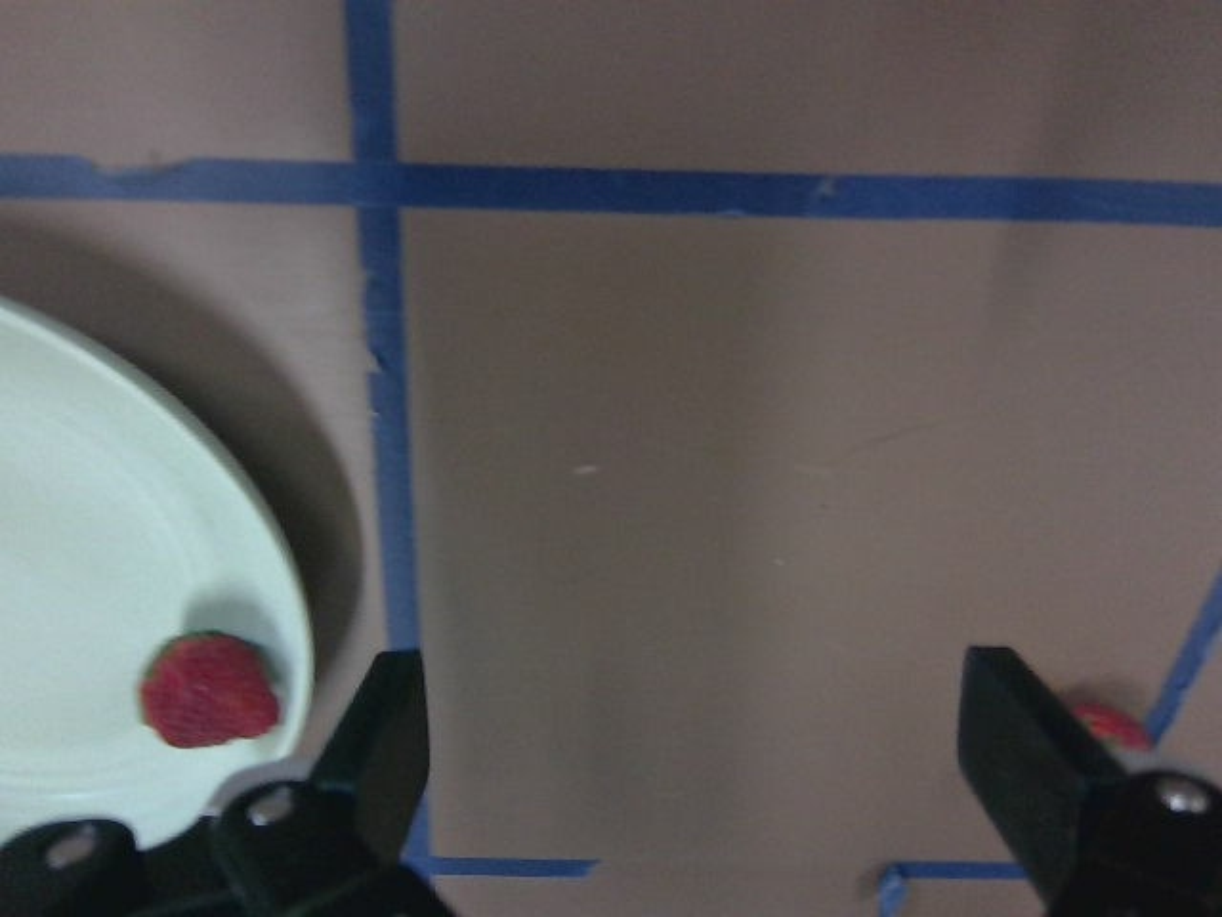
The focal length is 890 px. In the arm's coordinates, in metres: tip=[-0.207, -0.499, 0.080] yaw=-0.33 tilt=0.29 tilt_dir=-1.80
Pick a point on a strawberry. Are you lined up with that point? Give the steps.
Strawberry: at (205, 692)
Spot straight below the gripper: (666, 454)
Gap right in the image ≈ -0.123 m
Gap up in the image ≈ -0.054 m
Image right, in the arm's axes = (cos(yaw), sin(yaw)) = (cos(-0.33), sin(-0.33)) = (0.946, -0.324)
Image up, in the arm's axes = (-sin(yaw), cos(yaw)) = (0.324, 0.946)
Move = gap right × image right + gap up × image up = -0.123 × (0.946, -0.324) + (-0.054) × (0.324, 0.946) = (-0.134, -0.011) m
Goal = tip + move = (-0.207, -0.499) + (-0.134, -0.011) = (-0.341, -0.510) m
Distance to move = √((-0.134)² + (-0.011)²) = 0.134 m
Lined up (within 0.02 m)? 0.134 ≥ 0.02, so no
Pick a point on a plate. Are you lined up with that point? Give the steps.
Plate: at (138, 535)
Spot straight below the gripper: (666, 454)
Gap right in the image ≈ -0.139 m
Gap up in the image ≈ -0.016 m
Image right, in the arm's axes = (cos(yaw), sin(yaw)) = (cos(-0.33), sin(-0.33)) = (0.946, -0.324)
Image up, in the arm's axes = (-sin(yaw), cos(yaw)) = (0.324, 0.946)
Move = gap right × image right + gap up × image up = -0.139 × (0.946, -0.324) + (-0.016) × (0.324, 0.946) = (-0.137, 0.030) m
Goal = tip + move = (-0.207, -0.499) + (-0.137, 0.030) = (-0.344, -0.469) m
Distance to move = √((-0.137)² + 0.030²) = 0.140 m
Lined up (within 0.02 m)? 0.140 ≥ 0.02, so no
